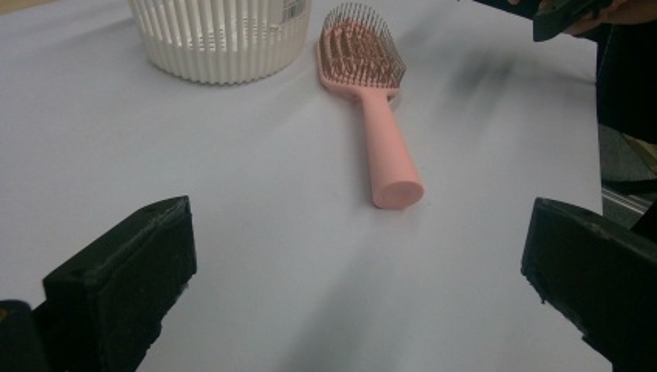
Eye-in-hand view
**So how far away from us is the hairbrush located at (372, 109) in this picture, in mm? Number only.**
249

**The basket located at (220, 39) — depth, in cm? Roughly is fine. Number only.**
24

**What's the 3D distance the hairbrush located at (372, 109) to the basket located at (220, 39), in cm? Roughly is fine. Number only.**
12

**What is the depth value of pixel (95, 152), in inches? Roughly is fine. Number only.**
8

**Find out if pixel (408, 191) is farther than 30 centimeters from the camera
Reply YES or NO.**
NO

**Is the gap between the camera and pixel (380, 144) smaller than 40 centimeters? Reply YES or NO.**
YES

